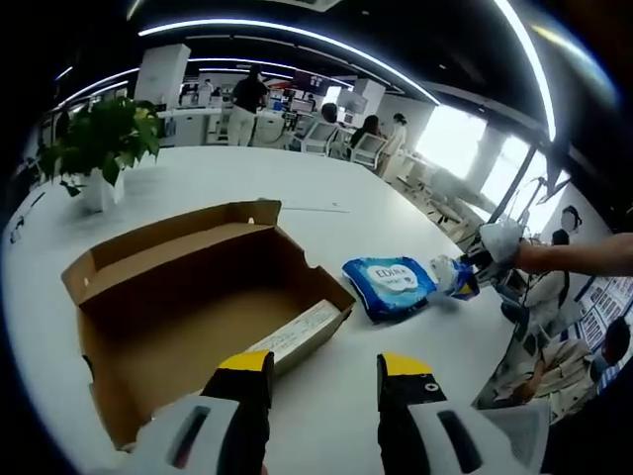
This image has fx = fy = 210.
Q: How far would I have to move to get from the white table at pixel x=247, y=183 to the tissue pack at pixel x=455, y=277 in a straight line? Answer in a sentence.
A: That's roughly 23.2 in.
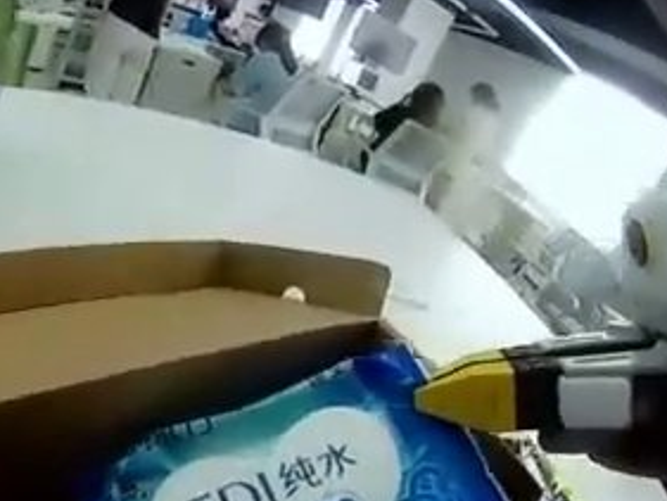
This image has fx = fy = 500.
Q: How far would I have to move to get from point x=67, y=383 to point x=295, y=184 in a straight line? Answer in a sentence.
A: That's roughly 29.1 in.
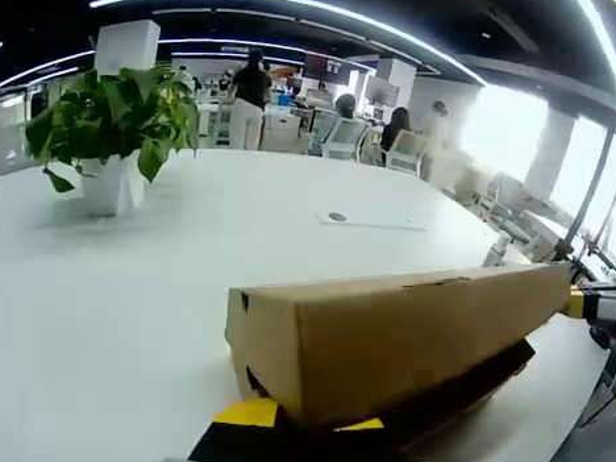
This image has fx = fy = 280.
Q: How far would I have to move to get from point x=350, y=324 to point x=157, y=224 in a straight line? Answer in a sentence.
A: That's roughly 18.6 in.
